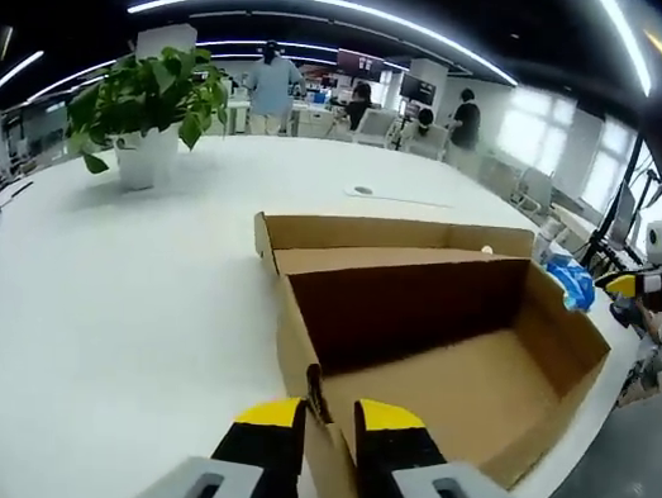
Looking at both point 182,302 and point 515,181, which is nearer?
point 182,302

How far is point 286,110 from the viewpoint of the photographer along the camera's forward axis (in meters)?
2.520

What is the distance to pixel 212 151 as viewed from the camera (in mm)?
705

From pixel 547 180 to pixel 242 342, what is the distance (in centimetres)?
344.6

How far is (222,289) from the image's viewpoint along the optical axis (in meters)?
0.259

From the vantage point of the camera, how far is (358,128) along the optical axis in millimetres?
2414

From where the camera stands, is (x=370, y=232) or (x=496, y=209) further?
(x=496, y=209)

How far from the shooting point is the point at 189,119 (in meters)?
0.378

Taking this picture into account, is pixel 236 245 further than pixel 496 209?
No

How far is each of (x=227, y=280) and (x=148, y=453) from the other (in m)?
0.192

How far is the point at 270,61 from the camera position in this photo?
6.832 ft

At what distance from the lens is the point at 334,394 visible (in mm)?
165

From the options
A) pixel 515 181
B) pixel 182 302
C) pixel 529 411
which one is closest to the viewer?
pixel 529 411

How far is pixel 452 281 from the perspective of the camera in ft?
0.676

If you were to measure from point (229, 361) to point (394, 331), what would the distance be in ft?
0.449

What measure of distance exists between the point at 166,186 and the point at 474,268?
0.542 m

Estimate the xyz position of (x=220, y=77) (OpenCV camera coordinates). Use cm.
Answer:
(-24.2, -38.9, 47.0)

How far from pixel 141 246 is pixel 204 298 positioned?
14.8 cm

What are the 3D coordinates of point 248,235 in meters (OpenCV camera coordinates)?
(-0.112, -0.020, 0.352)

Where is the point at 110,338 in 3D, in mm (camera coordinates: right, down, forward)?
(-206, 77, 174)

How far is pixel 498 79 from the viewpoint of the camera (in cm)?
347.3

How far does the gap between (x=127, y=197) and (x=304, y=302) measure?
0.478 metres

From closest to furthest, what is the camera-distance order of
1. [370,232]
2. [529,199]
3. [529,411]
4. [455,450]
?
[455,450]
[529,411]
[370,232]
[529,199]
